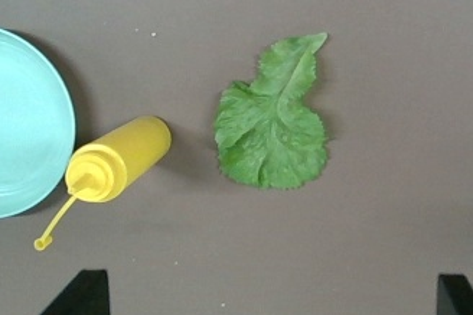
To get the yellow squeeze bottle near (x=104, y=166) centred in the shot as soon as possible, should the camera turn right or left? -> left
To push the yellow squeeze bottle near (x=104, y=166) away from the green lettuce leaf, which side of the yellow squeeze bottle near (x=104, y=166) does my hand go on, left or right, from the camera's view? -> right
